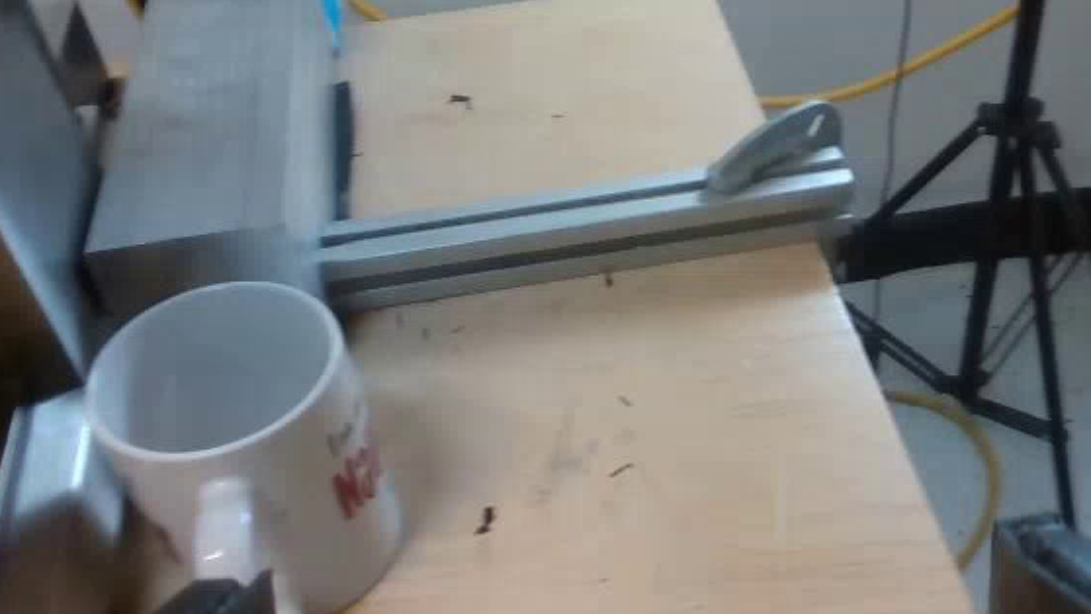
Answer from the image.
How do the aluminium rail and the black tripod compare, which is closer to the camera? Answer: The aluminium rail
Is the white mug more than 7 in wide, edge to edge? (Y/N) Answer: N
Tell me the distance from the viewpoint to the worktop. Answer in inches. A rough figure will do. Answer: About 17 in
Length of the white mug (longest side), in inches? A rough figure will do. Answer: About 5 in
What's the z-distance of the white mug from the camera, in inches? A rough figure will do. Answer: About 15 in
